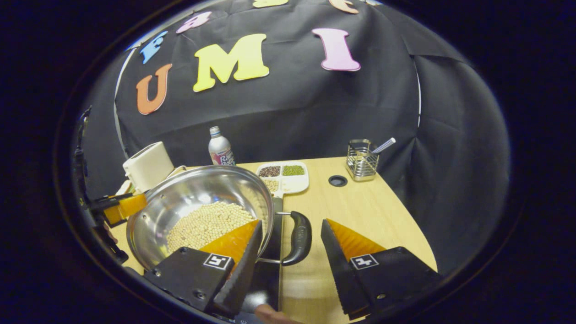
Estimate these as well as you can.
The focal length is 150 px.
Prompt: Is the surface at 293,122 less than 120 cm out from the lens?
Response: yes

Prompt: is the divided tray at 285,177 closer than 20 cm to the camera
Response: no

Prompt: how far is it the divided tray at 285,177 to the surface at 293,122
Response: 27.9 cm

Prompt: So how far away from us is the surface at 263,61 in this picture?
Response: 44.9 cm

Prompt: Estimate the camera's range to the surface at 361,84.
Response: 46.3 cm

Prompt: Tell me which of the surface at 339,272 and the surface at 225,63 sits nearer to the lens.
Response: the surface at 339,272

